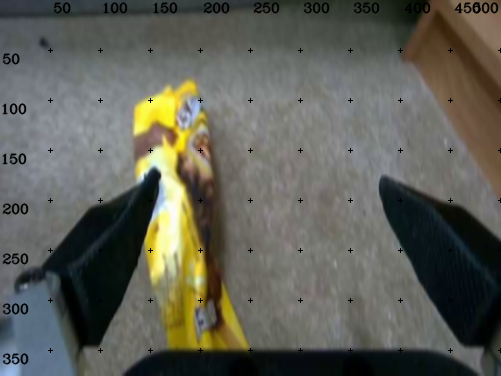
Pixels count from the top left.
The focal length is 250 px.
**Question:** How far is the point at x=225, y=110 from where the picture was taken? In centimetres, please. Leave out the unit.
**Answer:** 25.8

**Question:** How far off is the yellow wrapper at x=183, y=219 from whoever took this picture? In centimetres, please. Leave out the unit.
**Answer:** 16.4

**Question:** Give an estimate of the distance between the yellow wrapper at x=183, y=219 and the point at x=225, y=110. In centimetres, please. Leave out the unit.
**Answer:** 12.1

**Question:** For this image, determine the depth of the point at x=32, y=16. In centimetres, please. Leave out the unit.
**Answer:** 27.5

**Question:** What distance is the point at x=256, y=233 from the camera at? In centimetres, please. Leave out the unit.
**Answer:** 20.8

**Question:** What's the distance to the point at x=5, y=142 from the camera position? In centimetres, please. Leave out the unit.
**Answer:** 21.2

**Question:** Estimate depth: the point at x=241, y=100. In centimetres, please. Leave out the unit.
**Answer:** 26.6

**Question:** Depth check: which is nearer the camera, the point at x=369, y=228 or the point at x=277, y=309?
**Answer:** point at x=277, y=309

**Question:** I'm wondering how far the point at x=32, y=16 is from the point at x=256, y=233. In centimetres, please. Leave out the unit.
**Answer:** 30.4

